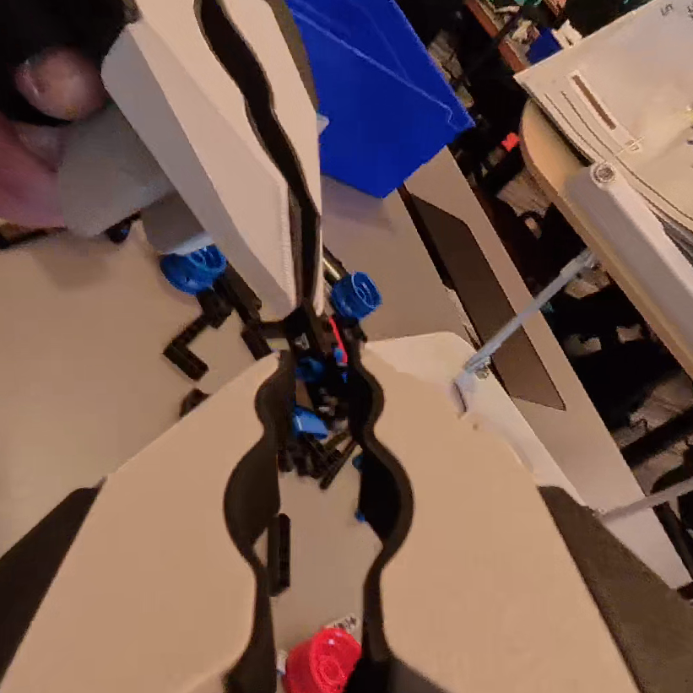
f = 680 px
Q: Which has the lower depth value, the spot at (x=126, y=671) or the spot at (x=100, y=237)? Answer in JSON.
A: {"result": "spot at (x=126, y=671)"}
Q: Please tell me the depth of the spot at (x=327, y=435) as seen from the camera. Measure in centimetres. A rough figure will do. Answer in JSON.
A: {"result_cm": 37}
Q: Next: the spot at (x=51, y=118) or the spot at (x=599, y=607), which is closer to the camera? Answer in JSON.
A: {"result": "spot at (x=599, y=607)"}
